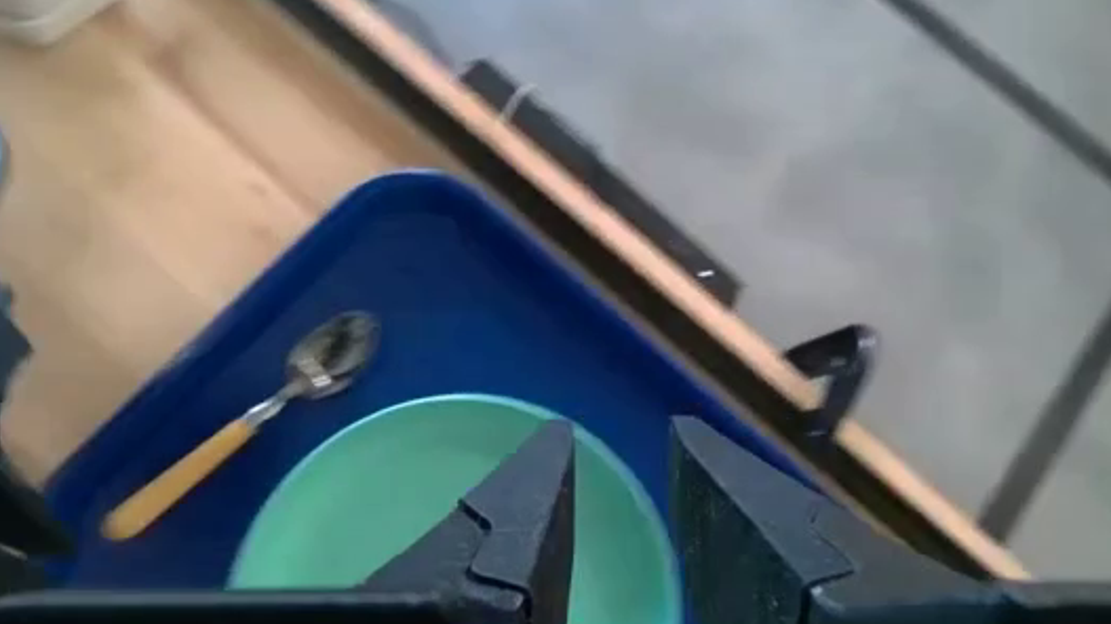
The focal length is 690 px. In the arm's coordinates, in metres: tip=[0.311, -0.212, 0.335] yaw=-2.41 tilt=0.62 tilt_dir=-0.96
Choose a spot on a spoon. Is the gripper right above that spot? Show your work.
Spoon: at (235, 437)
Spot straight below the gripper: (533, 492)
Offset right in the image ≈ -0.184 m
Offset up in the image ≈ 0.031 m
Image right, in the arm's axes = (cos(yaw), sin(yaw)) = (cos(-2.41), sin(-2.41)) = (-0.744, -0.668)
Image up, in the arm's axes = (-sin(yaw), cos(yaw)) = (0.668, -0.744)
Move = offset right × image right + offset up × image up = -0.184 × (-0.744, -0.668) + 0.031 × (0.668, -0.744) = (0.158, 0.100) m
New position = tip + move = (0.311, -0.212) + (0.158, 0.100) = (0.469, -0.112) m
Distance to move = √(0.158² + 0.100²) = 0.187 m
Lined up (within 0.02 m)? 0.187 ≥ 0.02, so no
